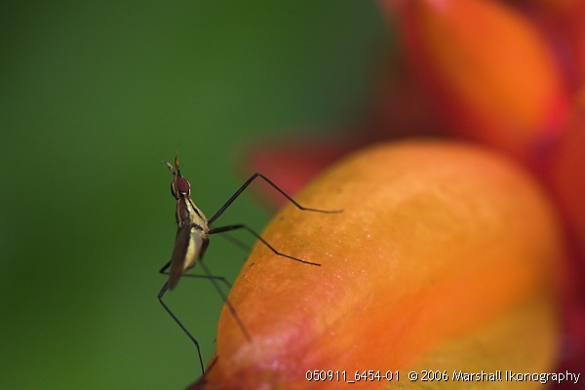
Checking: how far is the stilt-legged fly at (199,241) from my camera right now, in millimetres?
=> It's roughly 91 millimetres from the lens.
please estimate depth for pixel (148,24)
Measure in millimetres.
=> Its depth is about 113 millimetres.
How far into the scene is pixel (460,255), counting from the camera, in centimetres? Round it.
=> About 9 centimetres from the camera.
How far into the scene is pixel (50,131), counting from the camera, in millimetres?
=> Roughly 110 millimetres from the viewpoint.
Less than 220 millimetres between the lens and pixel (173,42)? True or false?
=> True.
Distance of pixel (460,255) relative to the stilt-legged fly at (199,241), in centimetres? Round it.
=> ~2 centimetres
